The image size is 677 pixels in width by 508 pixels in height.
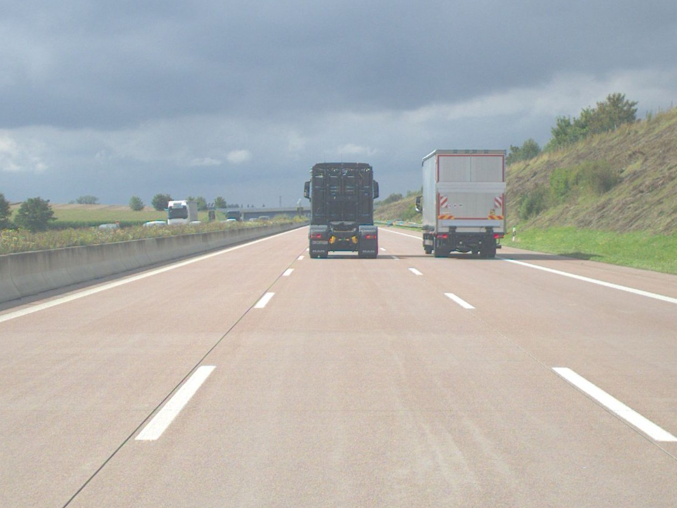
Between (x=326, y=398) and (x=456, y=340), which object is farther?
(x=456, y=340)

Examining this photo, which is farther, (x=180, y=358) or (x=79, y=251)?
(x=79, y=251)

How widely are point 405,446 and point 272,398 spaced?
3377 mm

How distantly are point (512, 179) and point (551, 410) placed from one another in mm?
51306

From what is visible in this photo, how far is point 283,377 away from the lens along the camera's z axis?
17.3 m

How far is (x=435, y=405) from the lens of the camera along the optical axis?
48.7ft

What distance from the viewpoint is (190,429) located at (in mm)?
13110

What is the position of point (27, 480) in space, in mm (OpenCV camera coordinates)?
(-1776, 1285, 10559)

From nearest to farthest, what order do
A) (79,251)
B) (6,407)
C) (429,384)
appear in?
(6,407) < (429,384) < (79,251)

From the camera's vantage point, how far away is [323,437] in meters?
12.6

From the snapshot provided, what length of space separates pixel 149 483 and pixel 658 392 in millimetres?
6737

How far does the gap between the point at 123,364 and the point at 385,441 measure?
6644 mm

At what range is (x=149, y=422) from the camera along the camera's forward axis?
13.5 meters

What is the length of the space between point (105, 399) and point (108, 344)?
6.63 metres

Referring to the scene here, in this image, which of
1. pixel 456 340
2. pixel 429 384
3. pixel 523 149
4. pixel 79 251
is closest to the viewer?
pixel 429 384

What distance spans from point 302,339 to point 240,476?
11781 millimetres

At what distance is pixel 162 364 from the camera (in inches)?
736

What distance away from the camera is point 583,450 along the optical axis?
39.6 feet

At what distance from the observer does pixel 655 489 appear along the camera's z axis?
33.6 ft

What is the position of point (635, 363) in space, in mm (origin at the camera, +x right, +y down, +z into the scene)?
(3049, 1115, 19009)

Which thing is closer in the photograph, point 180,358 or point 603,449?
point 603,449

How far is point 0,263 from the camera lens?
31865 millimetres

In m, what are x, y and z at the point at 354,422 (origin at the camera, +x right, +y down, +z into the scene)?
(0.12, 1.23, 13.62)
